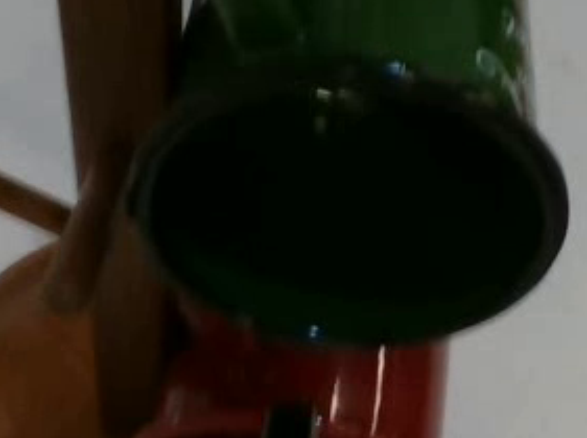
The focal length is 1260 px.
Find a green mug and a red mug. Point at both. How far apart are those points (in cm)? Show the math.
Green mug: pixel (349, 184), depth ~ 29.0 cm
Red mug: pixel (377, 399), depth ~ 34.2 cm
Gap in the image plane ~ 5.8 cm
Depth gap = 34.2 - 29.0 = 5.2 cm
Distance = sqrt(gap in the image plane**2 + depth gap**2) = sqrt(5.8**2 + 5.2**2) = 7.8 cm
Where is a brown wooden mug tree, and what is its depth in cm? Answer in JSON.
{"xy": [49, 372], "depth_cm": 45.9}
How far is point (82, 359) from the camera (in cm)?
46.2
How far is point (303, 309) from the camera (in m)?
0.290
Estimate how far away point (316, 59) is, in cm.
23.1
